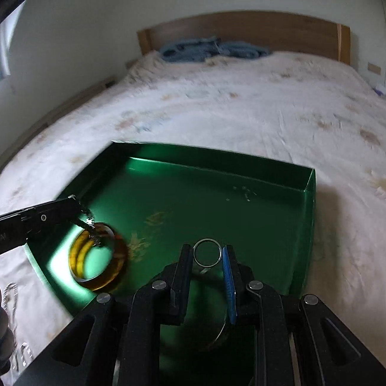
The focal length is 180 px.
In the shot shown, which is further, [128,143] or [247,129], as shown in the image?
[247,129]

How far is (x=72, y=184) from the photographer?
231 mm

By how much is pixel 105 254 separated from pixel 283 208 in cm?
19.0

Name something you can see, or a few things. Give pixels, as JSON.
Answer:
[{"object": "silver ring", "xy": [207, 252]}, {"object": "amber bangle", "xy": [98, 256]}, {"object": "chain", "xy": [10, 293]}]

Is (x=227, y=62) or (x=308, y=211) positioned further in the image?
(x=227, y=62)

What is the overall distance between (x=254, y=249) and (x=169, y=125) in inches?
11.64

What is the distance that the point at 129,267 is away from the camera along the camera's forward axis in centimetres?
15.6

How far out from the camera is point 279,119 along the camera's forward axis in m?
0.30

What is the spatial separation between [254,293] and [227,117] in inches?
13.05

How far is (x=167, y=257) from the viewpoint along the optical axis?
0.16 metres

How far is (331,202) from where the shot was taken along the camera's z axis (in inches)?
6.13

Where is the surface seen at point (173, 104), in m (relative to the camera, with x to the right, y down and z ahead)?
(-0.057, -0.241, 0.459)

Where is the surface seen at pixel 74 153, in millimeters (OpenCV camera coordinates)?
(-296, -101, 381)

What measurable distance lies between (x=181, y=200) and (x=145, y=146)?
10.7 centimetres

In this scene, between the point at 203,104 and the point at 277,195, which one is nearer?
the point at 277,195

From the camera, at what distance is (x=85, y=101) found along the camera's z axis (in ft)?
4.54

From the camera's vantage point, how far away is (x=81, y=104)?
4.421ft

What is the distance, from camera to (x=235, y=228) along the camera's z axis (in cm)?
16.7
